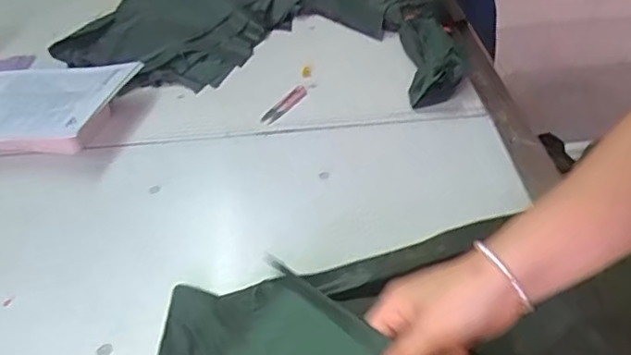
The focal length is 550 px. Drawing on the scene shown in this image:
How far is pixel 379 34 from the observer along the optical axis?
1.00 metres

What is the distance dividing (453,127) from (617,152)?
0.42m

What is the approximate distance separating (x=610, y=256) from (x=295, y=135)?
0.47 meters

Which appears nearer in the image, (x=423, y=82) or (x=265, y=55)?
(x=423, y=82)

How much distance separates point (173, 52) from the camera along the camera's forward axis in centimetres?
98.0

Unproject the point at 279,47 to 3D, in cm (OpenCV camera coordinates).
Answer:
(-6.6, -24.2, 102.0)

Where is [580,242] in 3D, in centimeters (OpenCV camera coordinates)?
(17.3, 4.2, 35.7)

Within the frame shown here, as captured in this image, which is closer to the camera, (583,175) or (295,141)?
(583,175)

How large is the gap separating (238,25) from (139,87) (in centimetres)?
26.9

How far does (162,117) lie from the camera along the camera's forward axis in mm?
858

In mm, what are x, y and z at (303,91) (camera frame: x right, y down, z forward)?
(-18, -136, 870)

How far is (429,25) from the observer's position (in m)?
0.98

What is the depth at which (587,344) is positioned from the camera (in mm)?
438

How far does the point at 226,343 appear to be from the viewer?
48.8cm

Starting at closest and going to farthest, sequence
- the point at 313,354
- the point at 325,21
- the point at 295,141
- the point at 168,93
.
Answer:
the point at 313,354 < the point at 295,141 < the point at 168,93 < the point at 325,21

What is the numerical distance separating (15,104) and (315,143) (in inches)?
17.98

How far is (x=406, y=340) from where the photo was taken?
370 millimetres

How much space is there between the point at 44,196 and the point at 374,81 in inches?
21.81

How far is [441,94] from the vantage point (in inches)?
31.99

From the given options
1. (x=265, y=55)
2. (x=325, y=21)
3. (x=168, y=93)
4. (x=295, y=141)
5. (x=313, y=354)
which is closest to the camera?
(x=313, y=354)

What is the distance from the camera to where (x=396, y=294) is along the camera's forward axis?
0.39m

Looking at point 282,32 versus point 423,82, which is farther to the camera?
point 282,32
